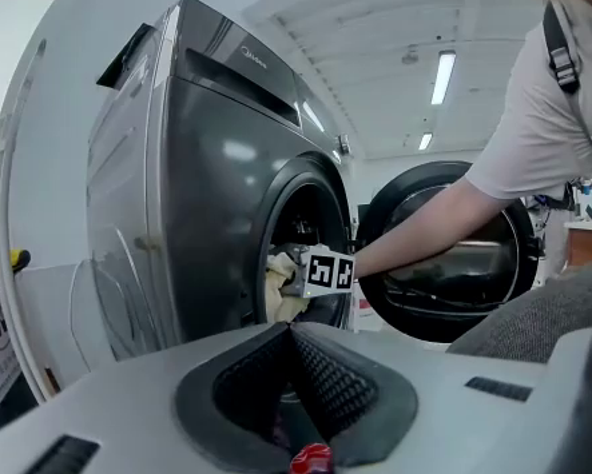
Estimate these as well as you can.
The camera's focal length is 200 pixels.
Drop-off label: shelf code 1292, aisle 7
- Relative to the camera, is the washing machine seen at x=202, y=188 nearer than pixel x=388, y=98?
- yes
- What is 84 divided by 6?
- 14
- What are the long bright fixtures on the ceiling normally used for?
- They are used to light up the room.
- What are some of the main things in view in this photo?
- Front-loading machine, open round door, person's arm, cloth, ceiling lights
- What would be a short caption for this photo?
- Reaching into a front-loading laundry machine
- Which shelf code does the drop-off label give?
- 1292
